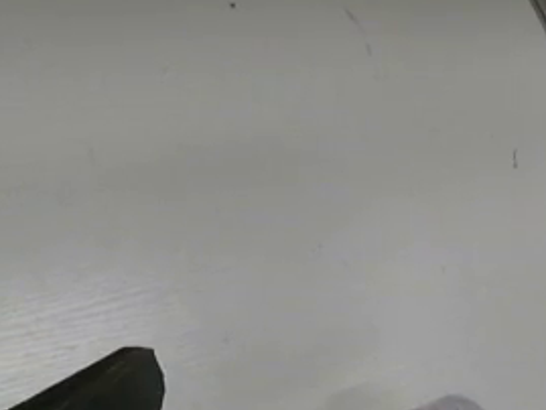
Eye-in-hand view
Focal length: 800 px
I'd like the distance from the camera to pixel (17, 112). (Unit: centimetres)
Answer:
42.1 cm from the camera.
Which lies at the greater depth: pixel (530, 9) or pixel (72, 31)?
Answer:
Pixel (530, 9) is farther.
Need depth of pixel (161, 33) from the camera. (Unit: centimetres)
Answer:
49.6 cm, roughly.
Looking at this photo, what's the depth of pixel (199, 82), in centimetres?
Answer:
About 49.4 cm.
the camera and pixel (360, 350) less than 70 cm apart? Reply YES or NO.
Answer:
YES
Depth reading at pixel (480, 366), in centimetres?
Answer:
Around 50.9 cm.
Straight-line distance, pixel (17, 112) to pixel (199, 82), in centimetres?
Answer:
Around 11.4 cm.
